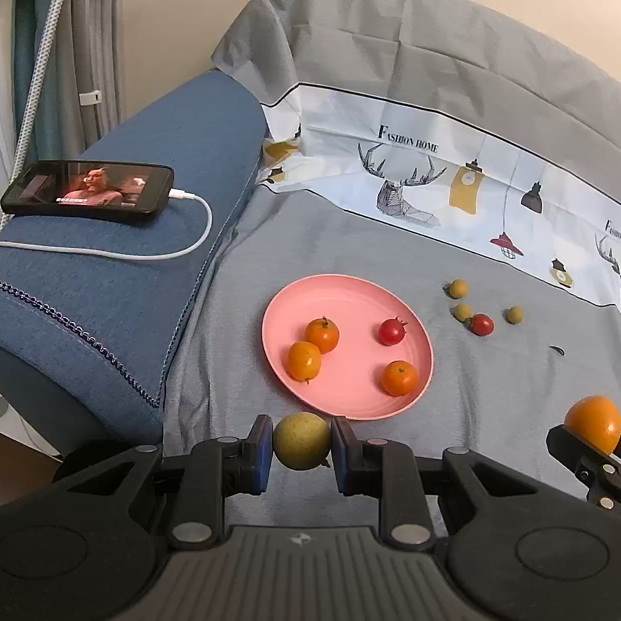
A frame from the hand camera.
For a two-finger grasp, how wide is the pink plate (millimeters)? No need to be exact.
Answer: About 197 mm, judging by the image.
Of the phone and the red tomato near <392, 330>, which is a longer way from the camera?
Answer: I think the red tomato.
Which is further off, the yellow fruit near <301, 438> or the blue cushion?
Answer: The blue cushion lies farther out.
